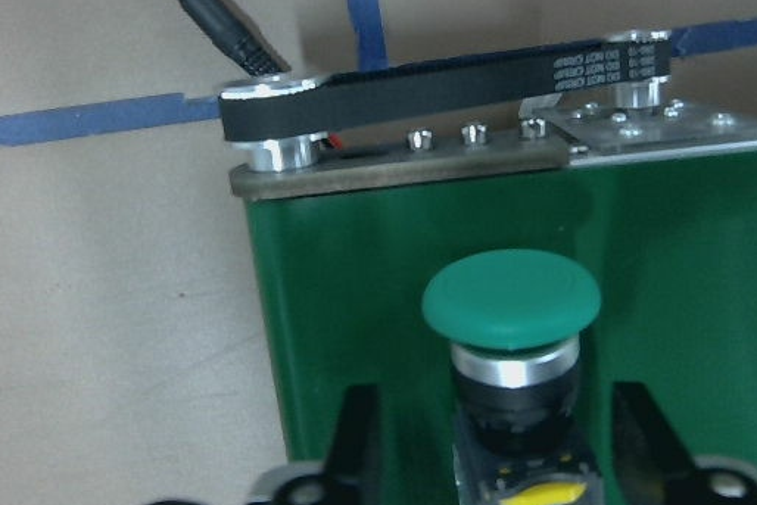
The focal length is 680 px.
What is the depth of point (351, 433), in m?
0.13
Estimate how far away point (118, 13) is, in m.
0.21
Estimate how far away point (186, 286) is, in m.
0.24
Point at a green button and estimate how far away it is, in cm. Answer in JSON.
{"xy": [500, 299], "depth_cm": 14.6}
